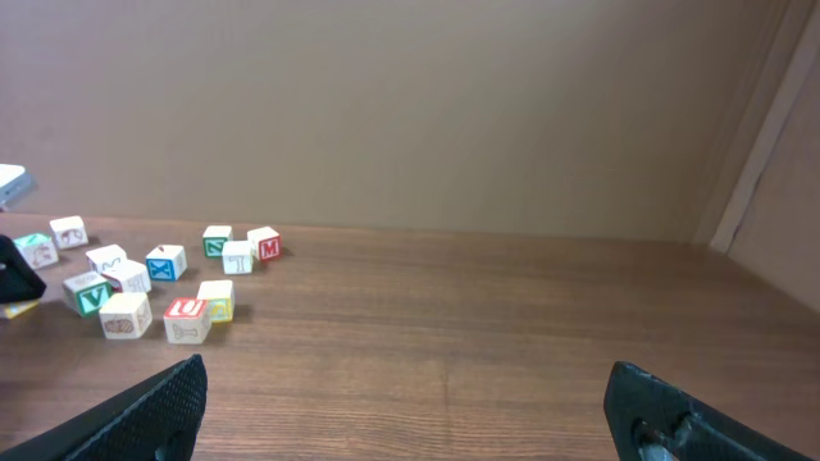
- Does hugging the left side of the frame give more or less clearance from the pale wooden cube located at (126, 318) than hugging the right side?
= less
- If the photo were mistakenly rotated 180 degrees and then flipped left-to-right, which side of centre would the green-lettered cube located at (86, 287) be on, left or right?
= left
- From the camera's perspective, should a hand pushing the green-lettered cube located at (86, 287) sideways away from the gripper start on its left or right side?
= right
